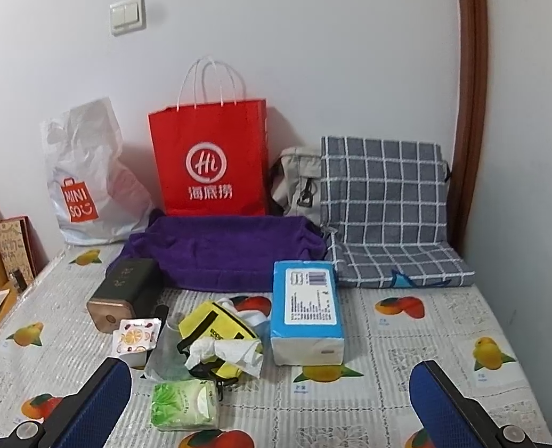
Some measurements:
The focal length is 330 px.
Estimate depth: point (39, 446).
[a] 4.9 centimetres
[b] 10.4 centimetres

[a] 4.9 centimetres

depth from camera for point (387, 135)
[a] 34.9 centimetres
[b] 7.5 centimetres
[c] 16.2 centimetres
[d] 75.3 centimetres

[d] 75.3 centimetres

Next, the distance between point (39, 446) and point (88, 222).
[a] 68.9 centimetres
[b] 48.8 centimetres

[a] 68.9 centimetres

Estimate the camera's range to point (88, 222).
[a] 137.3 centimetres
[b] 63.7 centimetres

[b] 63.7 centimetres

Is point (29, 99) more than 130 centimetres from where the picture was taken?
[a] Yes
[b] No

[b] No

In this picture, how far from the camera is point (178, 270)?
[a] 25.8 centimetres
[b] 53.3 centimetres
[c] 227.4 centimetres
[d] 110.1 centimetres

[b] 53.3 centimetres

